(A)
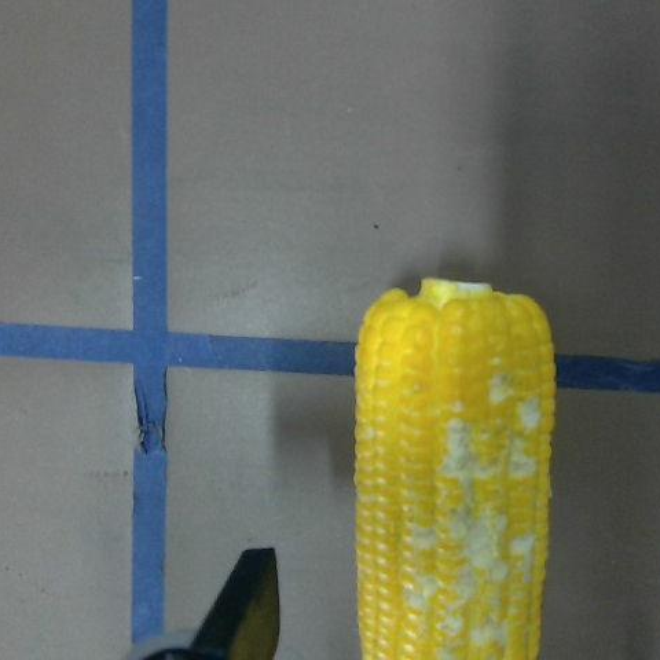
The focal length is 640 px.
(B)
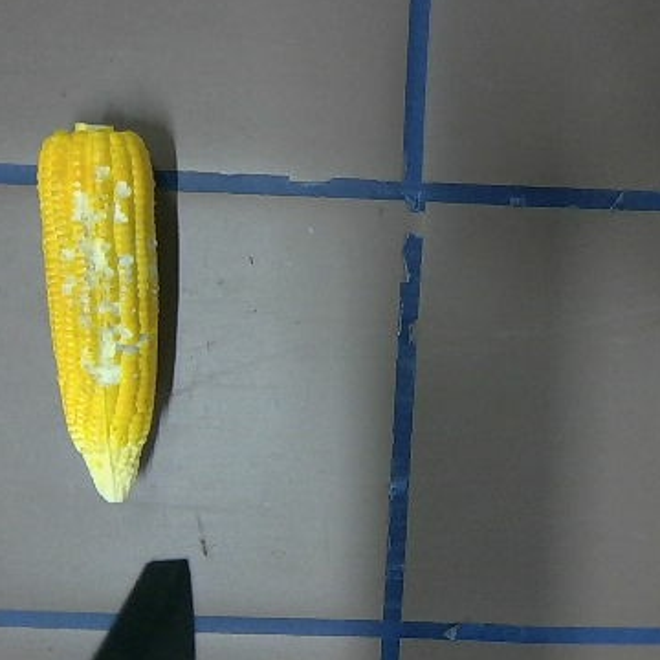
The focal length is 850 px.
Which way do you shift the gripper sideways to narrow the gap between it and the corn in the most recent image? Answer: Left
